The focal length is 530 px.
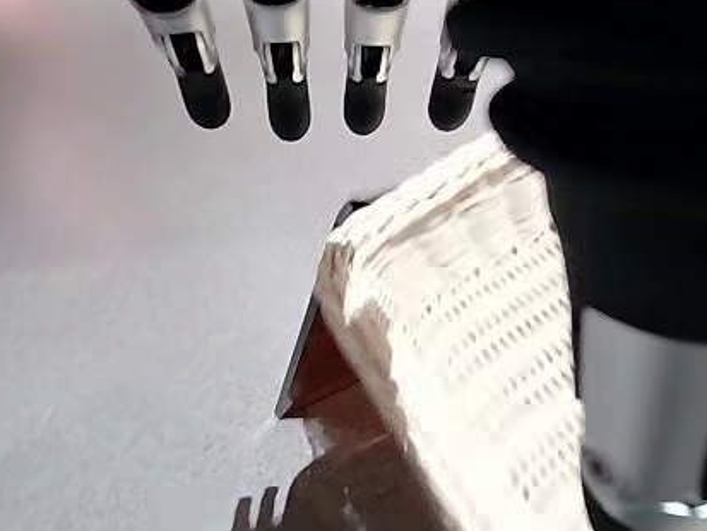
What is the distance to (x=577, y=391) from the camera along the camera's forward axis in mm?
104

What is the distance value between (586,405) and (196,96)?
0.14m

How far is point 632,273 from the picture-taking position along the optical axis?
75 mm

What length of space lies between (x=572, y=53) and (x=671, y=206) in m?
0.02

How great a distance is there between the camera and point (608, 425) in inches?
3.89

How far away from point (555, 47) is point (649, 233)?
0.02 metres

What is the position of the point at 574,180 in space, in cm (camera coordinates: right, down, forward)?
(2.5, -1.0, 6.5)

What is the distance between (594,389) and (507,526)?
125 mm

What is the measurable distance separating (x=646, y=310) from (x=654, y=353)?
0.034 ft

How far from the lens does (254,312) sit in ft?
2.02

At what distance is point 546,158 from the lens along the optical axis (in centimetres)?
6.6

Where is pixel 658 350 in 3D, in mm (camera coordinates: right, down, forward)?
(43, 12, 83)

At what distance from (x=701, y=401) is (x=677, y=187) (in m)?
0.04

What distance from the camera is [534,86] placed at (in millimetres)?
63

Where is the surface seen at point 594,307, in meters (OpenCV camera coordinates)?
(0.036, 0.006, 0.085)

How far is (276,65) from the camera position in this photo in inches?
6.75

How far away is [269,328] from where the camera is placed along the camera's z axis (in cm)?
60.3

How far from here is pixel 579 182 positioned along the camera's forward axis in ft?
0.21
